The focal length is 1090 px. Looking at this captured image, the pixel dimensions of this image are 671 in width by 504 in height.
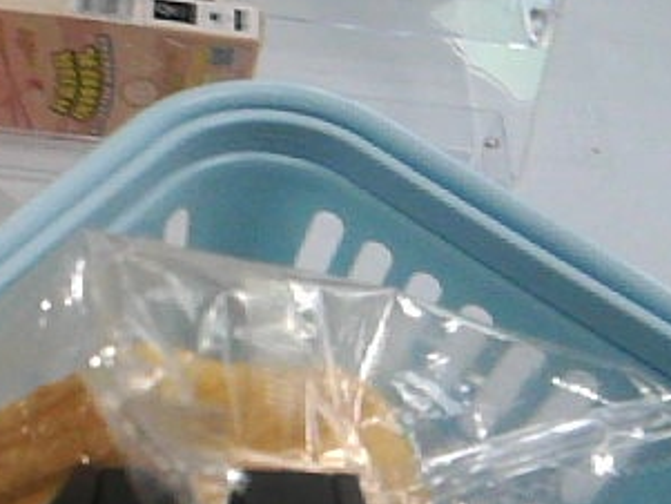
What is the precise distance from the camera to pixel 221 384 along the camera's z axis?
5.59 inches

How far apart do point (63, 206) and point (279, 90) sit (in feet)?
0.28

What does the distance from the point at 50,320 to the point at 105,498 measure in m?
0.05

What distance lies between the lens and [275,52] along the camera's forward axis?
0.64 meters

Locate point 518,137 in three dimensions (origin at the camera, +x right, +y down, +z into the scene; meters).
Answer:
(0.102, -0.064, 0.636)

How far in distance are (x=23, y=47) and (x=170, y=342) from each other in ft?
1.27

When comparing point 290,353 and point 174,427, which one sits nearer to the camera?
point 174,427

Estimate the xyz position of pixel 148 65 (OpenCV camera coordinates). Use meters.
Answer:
(-0.088, -0.088, 0.512)

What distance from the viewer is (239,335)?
15.5 centimetres

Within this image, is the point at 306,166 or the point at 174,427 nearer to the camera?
the point at 174,427

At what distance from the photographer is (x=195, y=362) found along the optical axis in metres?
0.14

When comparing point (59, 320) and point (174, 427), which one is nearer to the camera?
point (174, 427)

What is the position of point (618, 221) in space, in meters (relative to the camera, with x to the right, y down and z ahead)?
(0.151, -0.016, 0.611)

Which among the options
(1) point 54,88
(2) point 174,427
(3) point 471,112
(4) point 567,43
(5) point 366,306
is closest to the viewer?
(2) point 174,427

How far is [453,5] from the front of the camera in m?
0.69

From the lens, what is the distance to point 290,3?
0.67 meters

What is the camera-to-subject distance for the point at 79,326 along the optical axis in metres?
0.15

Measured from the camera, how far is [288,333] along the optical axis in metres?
0.16

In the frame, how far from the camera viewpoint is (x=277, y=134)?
13.56 inches

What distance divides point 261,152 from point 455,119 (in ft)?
0.99

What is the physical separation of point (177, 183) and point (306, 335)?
7.16 inches

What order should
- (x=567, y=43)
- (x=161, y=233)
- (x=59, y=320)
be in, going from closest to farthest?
(x=59, y=320)
(x=161, y=233)
(x=567, y=43)

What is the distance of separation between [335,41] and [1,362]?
1.711ft
